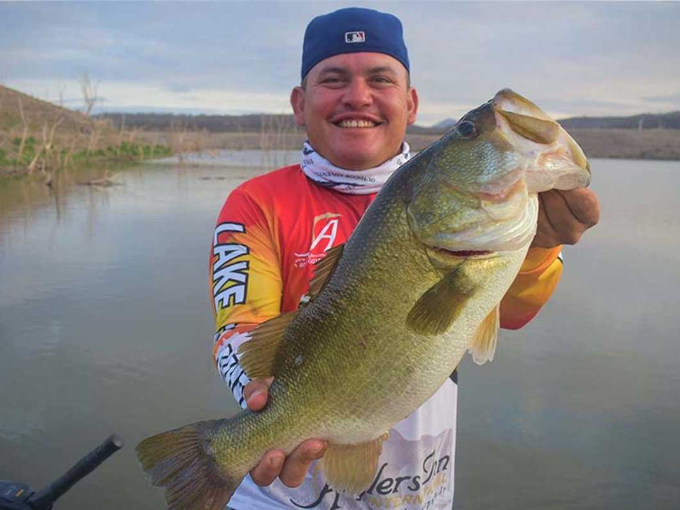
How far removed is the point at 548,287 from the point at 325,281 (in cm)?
85

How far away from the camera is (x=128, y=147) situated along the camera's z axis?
117 ft

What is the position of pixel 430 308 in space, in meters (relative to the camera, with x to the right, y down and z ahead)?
(0.24, 0.14, 1.51)

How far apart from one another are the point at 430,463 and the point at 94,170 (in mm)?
24485

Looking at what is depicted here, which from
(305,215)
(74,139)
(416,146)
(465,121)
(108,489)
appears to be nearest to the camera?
(465,121)

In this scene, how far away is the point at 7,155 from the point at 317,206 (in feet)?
78.3

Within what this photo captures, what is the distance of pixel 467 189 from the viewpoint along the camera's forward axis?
1.52 metres

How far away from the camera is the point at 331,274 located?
166cm

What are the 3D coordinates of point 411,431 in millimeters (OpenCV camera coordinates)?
(269, 664, 2173)

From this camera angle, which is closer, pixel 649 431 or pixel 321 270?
pixel 321 270

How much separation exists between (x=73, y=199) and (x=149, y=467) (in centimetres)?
1463

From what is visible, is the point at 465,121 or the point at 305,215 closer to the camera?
the point at 465,121

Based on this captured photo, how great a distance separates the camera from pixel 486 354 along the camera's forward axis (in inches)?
65.0

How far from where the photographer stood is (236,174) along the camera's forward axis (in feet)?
77.6

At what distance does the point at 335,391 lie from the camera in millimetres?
1605

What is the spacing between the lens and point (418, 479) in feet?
7.12

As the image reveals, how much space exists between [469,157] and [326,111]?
1011mm

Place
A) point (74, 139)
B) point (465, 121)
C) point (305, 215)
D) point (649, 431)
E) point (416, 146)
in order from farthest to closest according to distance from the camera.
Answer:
point (416, 146) → point (74, 139) → point (649, 431) → point (305, 215) → point (465, 121)

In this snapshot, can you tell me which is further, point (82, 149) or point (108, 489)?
point (82, 149)

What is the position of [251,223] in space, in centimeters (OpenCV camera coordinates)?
(-35, -12, 226)

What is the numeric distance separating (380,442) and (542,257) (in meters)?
0.81

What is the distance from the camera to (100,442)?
4.07 metres

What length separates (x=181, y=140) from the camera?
36.7 m
